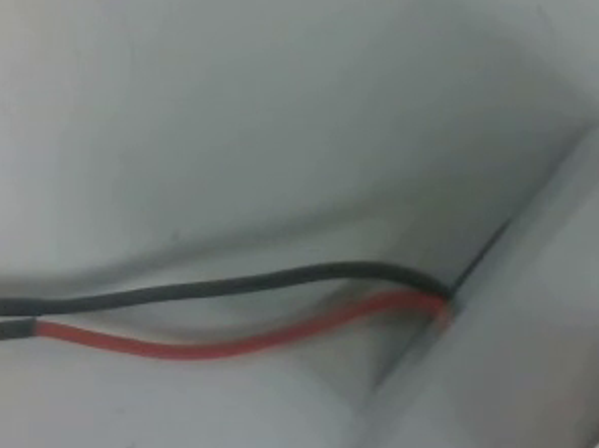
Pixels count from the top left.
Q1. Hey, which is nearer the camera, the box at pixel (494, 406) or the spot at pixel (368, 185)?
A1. The box at pixel (494, 406) is closer to the camera.

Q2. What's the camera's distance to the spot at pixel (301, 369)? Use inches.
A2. The depth is 9.4 in.

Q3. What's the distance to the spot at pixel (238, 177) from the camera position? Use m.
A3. Roughly 0.238 m from the viewpoint.

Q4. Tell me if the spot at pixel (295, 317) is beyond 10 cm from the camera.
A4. yes

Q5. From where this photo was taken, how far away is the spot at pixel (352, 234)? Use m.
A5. 0.234 m.

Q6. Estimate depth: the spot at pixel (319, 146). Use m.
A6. Roughly 0.234 m.

